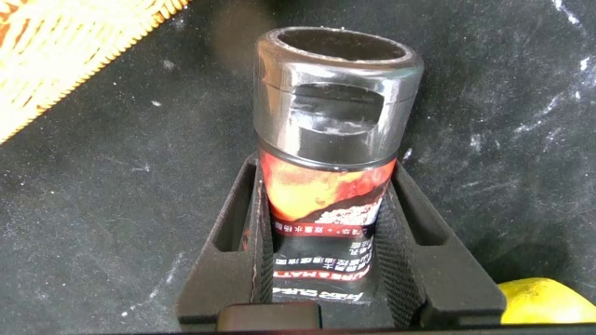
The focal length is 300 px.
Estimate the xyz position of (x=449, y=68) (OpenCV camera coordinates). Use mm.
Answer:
(61, -38, 116)

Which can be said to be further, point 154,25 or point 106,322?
point 106,322

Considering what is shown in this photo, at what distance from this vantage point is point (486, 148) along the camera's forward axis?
0.127m

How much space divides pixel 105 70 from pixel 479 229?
0.179m

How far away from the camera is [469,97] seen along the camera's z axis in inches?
4.71

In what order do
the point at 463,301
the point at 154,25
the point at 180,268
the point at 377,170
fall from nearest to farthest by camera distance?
the point at 463,301 → the point at 377,170 → the point at 154,25 → the point at 180,268

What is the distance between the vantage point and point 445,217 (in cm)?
13.9

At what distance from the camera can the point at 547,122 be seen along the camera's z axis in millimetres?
122

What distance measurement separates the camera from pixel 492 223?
0.458 ft

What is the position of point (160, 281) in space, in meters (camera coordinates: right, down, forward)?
(-0.070, 0.061, 0.158)

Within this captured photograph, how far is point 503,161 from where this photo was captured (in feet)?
0.423

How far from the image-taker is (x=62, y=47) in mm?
95

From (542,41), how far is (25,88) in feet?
0.616

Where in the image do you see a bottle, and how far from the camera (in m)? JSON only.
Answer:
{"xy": [331, 93], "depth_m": 0.076}

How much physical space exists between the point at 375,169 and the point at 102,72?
0.114m

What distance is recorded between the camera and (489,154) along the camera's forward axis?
128mm

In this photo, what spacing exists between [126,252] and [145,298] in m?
0.030
